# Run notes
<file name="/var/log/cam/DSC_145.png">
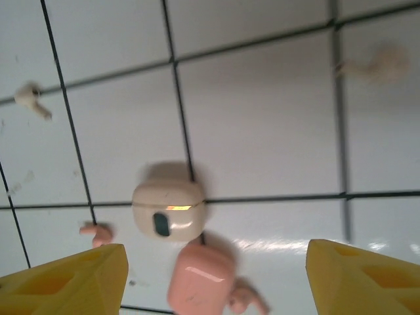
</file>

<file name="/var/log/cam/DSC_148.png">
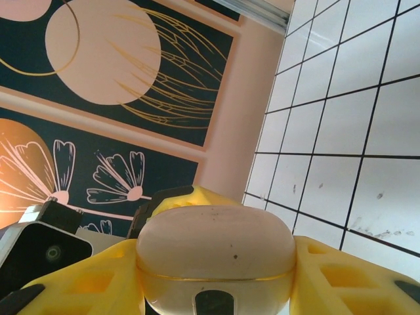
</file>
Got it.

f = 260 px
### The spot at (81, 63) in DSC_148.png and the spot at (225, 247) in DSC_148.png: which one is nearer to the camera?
the spot at (225, 247) in DSC_148.png

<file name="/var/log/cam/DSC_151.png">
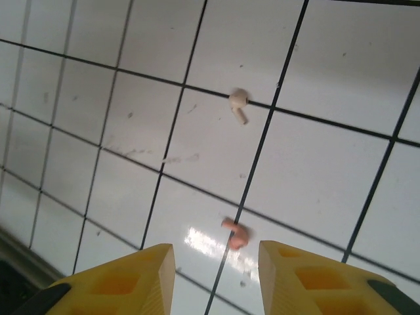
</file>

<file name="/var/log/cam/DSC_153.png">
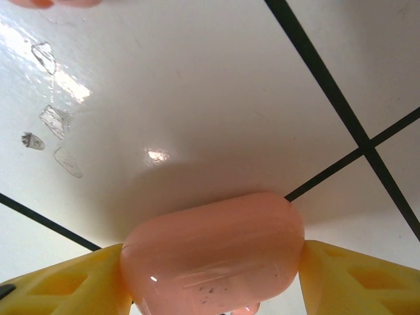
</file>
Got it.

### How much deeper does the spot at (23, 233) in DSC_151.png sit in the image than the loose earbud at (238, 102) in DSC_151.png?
about 0.162 m

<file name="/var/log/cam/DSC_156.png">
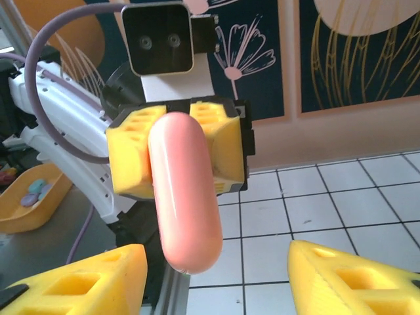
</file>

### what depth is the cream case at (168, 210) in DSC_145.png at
about 0.174 m

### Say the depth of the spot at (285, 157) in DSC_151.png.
about 0.238 m

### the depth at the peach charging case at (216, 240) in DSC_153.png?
about 0.077 m

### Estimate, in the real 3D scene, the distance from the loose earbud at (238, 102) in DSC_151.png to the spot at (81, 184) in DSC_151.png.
about 0.244 m

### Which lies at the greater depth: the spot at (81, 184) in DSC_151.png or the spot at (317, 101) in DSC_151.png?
the spot at (81, 184) in DSC_151.png

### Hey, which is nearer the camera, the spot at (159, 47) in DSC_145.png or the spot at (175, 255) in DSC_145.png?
the spot at (159, 47) in DSC_145.png

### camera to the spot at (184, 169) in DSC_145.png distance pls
about 0.190 m

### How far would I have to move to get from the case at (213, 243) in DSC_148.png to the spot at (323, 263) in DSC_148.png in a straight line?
about 0.031 m

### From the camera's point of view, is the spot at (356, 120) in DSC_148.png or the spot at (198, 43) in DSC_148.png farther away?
the spot at (198, 43) in DSC_148.png

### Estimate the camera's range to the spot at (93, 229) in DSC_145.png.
about 0.224 m

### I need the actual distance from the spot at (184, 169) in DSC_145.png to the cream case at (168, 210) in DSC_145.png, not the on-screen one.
about 0.032 m

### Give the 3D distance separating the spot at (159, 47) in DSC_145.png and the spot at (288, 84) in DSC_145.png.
about 0.090 m

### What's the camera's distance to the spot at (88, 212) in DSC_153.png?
about 0.091 m

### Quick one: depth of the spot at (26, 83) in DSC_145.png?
about 0.219 m

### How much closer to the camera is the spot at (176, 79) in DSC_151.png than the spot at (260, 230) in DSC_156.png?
0.252 m

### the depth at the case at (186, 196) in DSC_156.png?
about 0.084 m

